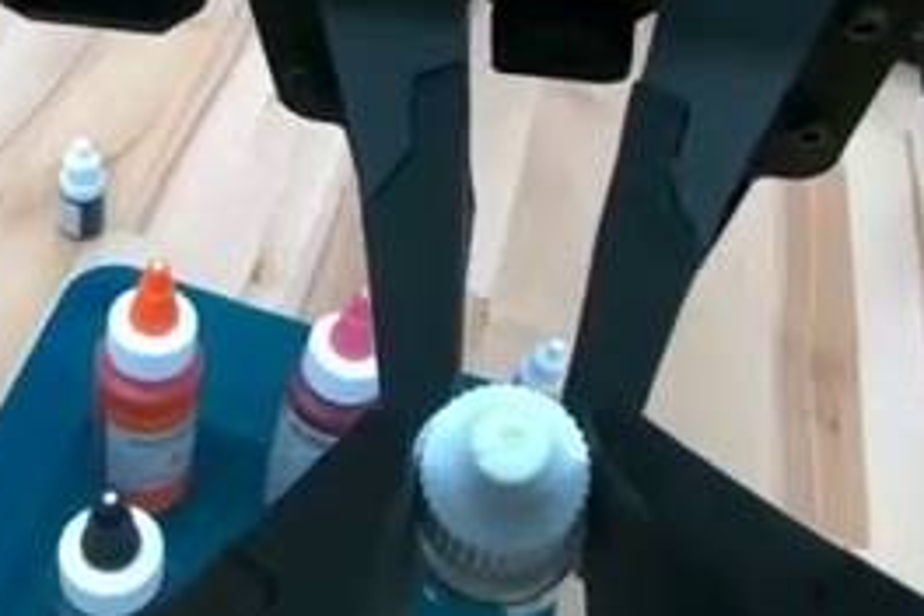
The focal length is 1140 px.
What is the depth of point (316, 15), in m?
0.151
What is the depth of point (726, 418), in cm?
49.9
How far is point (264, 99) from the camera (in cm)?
57.1
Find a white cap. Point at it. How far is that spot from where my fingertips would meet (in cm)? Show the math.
Where the fingertips would meet: at (508, 464), depth ≈ 11.0 cm
White cap: at (502, 449), depth ≈ 9.1 cm
Forward = object depth - fingertip depth = 9.1 - 11.0 = -1.9 cm
Right of the fingertips ≈ -0.2 cm
Down from the fingertips ≈ -0.4 cm
Straight-line distance = sqrt(forward^2 + right^2 + down^2) = sqrt((-1.9)^2 + (-0.2)^2 + (-0.4)^2) = 2.0 cm
